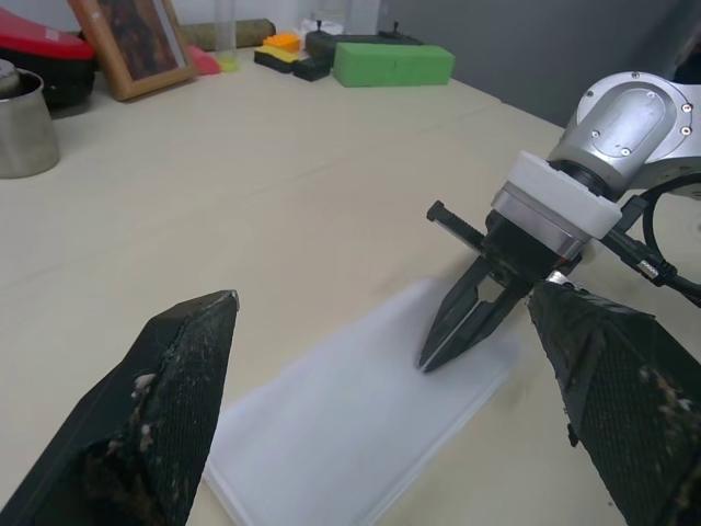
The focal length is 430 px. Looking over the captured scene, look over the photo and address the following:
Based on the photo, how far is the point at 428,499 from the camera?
0.224 metres

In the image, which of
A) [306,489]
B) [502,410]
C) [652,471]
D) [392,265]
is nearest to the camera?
[652,471]

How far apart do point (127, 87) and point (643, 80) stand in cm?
51.8

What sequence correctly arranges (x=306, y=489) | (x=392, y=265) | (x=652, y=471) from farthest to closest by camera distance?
1. (x=392, y=265)
2. (x=306, y=489)
3. (x=652, y=471)

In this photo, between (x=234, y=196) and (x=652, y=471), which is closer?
(x=652, y=471)

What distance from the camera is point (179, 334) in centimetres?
7.2

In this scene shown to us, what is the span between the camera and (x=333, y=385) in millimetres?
264

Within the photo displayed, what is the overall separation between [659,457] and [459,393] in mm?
218

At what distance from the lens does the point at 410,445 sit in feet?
0.797

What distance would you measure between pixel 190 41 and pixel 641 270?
0.670 metres

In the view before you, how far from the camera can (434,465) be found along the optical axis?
23.8cm

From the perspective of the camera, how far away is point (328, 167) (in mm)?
464

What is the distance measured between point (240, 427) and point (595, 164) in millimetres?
238

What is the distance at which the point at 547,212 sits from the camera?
0.207m

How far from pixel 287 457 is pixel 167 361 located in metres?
0.184

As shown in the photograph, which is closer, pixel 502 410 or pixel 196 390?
pixel 196 390

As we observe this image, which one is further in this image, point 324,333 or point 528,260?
point 324,333

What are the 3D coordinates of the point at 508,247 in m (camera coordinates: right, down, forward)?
(0.082, -0.009, 0.224)

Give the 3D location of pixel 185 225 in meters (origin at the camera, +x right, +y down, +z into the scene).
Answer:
(-0.138, -0.034, 0.361)

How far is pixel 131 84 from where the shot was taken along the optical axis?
0.514 m

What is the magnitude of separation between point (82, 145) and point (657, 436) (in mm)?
512

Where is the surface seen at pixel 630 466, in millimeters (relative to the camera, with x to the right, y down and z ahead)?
(44, 32, 68)

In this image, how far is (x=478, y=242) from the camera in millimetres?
263
